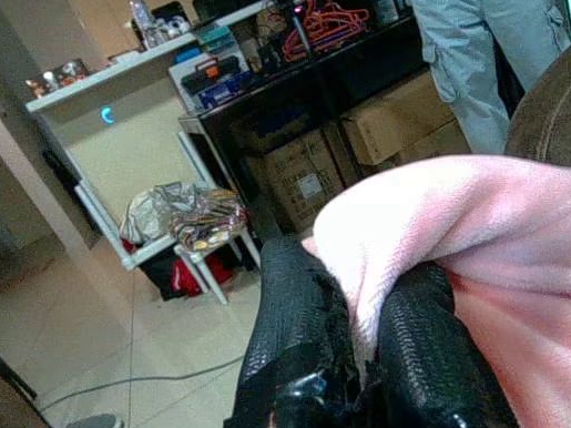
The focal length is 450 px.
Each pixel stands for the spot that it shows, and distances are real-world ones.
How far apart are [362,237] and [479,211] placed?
27mm

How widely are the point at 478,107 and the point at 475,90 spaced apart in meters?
0.057

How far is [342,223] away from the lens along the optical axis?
3.20 inches

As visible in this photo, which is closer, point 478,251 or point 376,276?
point 376,276

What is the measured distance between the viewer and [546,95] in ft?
1.659

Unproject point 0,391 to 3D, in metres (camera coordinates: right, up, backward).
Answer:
(-0.769, -0.483, -1.258)

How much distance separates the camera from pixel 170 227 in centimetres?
172.8

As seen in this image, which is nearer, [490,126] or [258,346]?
[258,346]

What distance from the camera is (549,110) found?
0.498 metres

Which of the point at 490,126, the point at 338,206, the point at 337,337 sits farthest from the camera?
the point at 490,126

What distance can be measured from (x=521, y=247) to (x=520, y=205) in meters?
0.010

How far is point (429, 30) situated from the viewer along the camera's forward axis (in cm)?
132.4

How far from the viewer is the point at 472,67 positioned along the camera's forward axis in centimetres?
132.1

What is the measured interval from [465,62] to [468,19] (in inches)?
4.72

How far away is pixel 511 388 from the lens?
0.092 m

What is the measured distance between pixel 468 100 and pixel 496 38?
192 millimetres

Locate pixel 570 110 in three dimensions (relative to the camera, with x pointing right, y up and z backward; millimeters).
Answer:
(319, 116, -482)

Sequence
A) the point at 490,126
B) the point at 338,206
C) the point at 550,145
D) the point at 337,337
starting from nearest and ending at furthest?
the point at 337,337, the point at 338,206, the point at 550,145, the point at 490,126

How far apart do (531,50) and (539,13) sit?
96mm

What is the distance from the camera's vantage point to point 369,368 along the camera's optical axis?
67mm

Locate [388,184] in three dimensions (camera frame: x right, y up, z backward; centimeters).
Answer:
(1.9, 0.5, -8.3)

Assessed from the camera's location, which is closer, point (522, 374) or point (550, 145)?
point (522, 374)

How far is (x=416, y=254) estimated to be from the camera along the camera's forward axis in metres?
0.075
